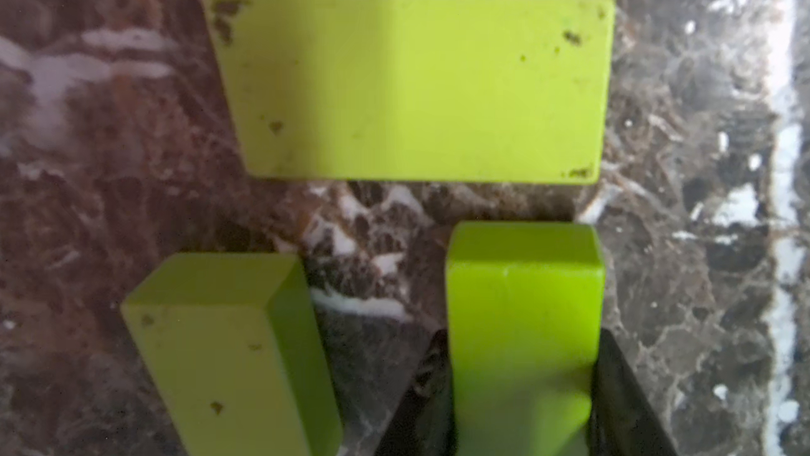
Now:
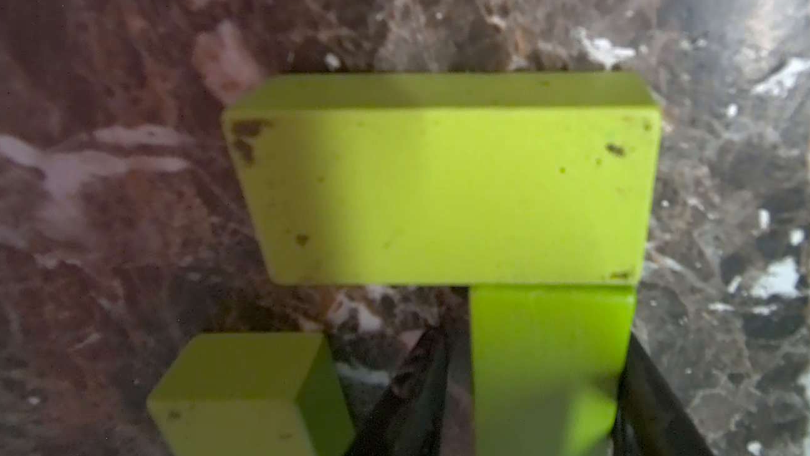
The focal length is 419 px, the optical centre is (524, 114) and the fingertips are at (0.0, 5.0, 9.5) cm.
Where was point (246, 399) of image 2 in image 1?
[219, 304]
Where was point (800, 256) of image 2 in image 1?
[759, 183]
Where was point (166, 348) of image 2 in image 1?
[144, 268]
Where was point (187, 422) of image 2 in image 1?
[160, 329]
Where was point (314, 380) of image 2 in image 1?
[286, 294]
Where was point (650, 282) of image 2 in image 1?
[614, 207]
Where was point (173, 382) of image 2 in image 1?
[147, 289]
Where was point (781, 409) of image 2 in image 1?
[745, 348]
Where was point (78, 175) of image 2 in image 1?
[64, 79]
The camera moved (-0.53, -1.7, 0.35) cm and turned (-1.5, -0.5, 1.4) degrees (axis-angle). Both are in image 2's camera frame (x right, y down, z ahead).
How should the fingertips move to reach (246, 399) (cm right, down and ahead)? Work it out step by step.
Match in image 1: (219, 304)
Lens distortion: small
Without the rotation = (219, 304) rotated by (1.5, 0.5, -1.4) degrees = (233, 297)
Parallax in y = 297 - 399 = -102 px
Pixels from centre = 297 - 114 = 183 px
Depth = (focal length × move down - pixels from centre × move ahead) / parallax = (419 × (-1.7) - 183 × 0.35) / (-102) = (-712.3 - 64.05) / (-102) = -776.35 / (-102) = 7.6 cm
Right of the camera ≈ -5.1 cm
Down from the camera ≈ 4.9 cm
Offset = (right, down, depth) - fingertips = (-5.1, 4.9, 7.6) - (0.0, 5.0, 9.5) = (-5.1, -0.1, -1.9) cm
Between the fingers? no
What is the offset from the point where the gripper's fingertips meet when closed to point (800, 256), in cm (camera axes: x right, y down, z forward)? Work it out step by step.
Match in image 1: (759, 183)
Lens distortion: small
Without the rotation = (759, 183) rotated by (1.5, 0.5, -1.4) degrees = (764, 166)
Parallax in y = 166 - 256 = -90 px
Pixels from centre = 166 - 114 = 52 px
Depth = (focal length × move down - pixels from centre × move ahead) / parallax = (419 × (-1.7) - 52 × 0.35) / (-90) = (-712.3 - 18.2) / (-90) = -730.5 / (-90) = 8.1 cm
Right of the camera ≈ 5.4 cm
Down from the camera ≈ 2.6 cm
Offset = (right, down, depth) - fingertips = (5.4, 2.6, 8.1) - (0.0, 5.0, 9.5) = (5.4, -2.4, -1.4) cm
Between the fingers? no
